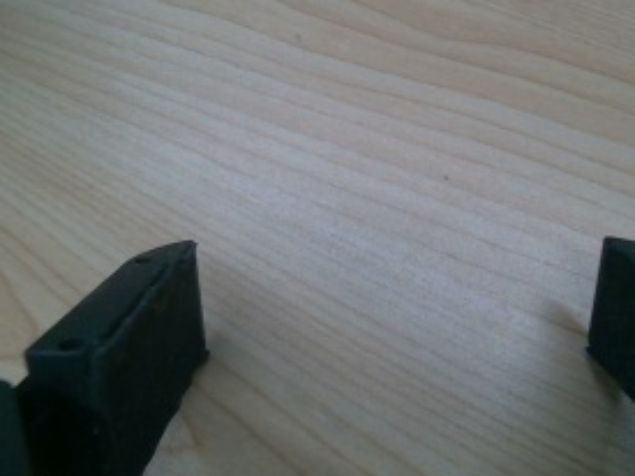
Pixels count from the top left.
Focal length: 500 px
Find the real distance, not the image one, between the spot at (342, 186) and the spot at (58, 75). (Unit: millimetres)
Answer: 87 millimetres
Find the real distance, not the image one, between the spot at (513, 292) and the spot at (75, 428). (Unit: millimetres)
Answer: 83 millimetres
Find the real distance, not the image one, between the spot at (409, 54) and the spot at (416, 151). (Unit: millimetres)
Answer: 34 millimetres
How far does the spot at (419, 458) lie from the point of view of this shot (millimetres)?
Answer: 91 millimetres
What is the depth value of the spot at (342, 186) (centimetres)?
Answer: 12 centimetres
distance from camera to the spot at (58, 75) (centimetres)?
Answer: 14 centimetres
